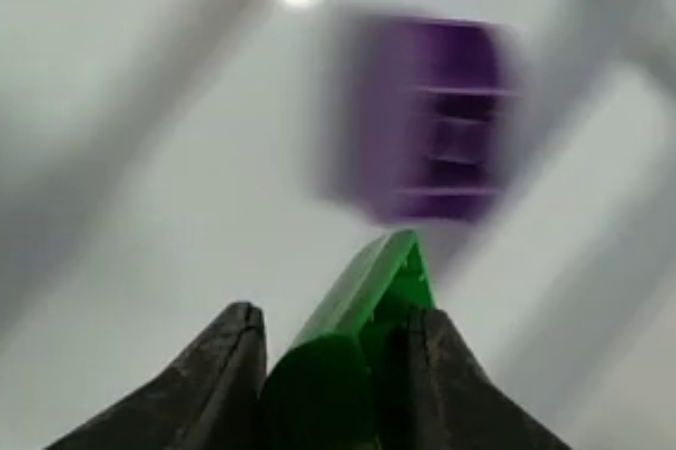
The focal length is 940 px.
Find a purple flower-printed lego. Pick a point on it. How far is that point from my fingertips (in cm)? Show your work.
Where the fingertips would meet: pixel (338, 328), depth ≈ 14.9 cm
Purple flower-printed lego: pixel (434, 77), depth ≈ 26.0 cm
Forward = object depth - fingertip depth = 26.0 - 14.9 = 11.1 cm
Right of the fingertips ≈ 2.2 cm
Down from the fingertips ≈ -5.7 cm
Distance = √(forward² + right² + down²) = √(11.1² + 2.2² + (-5.7)²) = 12.7 cm
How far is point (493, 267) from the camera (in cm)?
35.2
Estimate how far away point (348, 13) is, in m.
0.286
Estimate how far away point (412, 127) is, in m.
0.262
